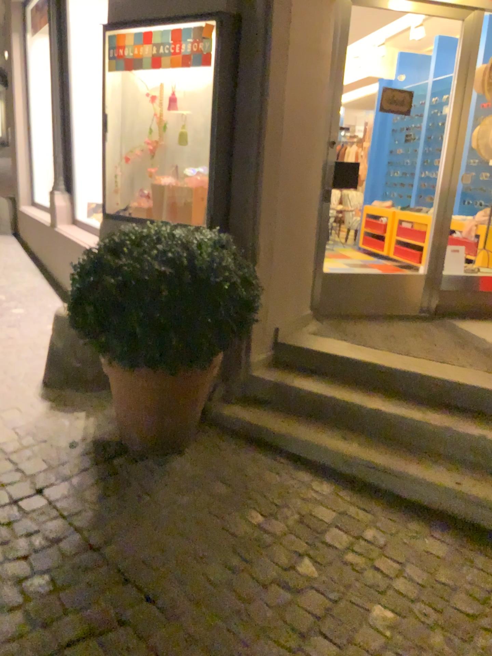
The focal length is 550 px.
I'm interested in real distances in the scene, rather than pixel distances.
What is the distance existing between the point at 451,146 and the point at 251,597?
3.27 m

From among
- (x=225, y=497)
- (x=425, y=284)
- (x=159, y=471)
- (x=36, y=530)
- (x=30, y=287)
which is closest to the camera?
(x=36, y=530)

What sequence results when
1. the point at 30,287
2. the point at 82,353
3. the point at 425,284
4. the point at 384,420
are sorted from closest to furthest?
the point at 384,420
the point at 82,353
the point at 425,284
the point at 30,287

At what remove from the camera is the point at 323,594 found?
1.79 meters

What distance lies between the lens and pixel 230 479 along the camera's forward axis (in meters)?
2.37

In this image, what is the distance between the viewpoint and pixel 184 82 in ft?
9.02

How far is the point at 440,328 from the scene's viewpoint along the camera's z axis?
3729 millimetres

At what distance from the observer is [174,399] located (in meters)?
2.38

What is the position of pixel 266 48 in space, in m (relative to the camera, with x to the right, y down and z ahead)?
(0.10, -1.26, 2.55)

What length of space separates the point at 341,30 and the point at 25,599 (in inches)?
131

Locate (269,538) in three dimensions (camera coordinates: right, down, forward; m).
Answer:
(0.09, 0.80, 2.02)

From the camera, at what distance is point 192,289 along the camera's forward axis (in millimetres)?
2111

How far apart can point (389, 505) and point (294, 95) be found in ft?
6.70

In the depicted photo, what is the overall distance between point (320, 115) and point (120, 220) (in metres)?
1.24

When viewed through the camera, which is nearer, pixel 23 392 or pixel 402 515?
pixel 402 515

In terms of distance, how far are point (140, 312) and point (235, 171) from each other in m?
0.98

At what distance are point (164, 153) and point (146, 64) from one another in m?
0.43

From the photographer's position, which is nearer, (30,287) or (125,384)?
(125,384)

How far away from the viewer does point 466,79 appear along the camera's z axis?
3713 millimetres

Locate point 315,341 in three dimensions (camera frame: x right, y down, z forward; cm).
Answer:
(41, 12, 321)

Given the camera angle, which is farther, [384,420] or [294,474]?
[384,420]

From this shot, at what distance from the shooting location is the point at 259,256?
9.27 ft

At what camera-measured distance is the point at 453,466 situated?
2.40m
